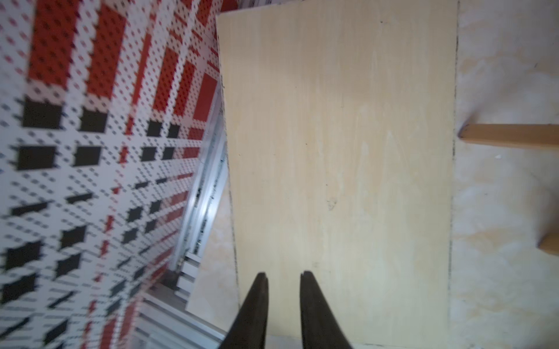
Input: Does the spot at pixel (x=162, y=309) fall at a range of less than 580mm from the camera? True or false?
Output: true
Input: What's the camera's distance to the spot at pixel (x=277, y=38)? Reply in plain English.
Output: The range from the camera to the spot at pixel (x=277, y=38) is 267mm.
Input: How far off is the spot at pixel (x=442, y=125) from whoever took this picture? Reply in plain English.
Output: The range from the camera to the spot at pixel (x=442, y=125) is 243mm.
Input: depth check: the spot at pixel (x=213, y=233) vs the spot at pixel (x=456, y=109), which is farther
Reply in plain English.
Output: In terms of distance to the camera, between the spot at pixel (x=213, y=233) and the spot at pixel (x=456, y=109) the larger belongs to the spot at pixel (x=213, y=233).
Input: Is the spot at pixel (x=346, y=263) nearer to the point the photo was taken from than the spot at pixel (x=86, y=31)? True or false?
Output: false
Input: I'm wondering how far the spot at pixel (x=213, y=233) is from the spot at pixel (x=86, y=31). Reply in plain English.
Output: A straight line from the spot at pixel (x=86, y=31) to the spot at pixel (x=213, y=233) would be 255mm long.
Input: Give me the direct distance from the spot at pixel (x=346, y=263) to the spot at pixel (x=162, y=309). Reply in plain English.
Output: The direct distance between the spot at pixel (x=346, y=263) and the spot at pixel (x=162, y=309) works out to 330mm.
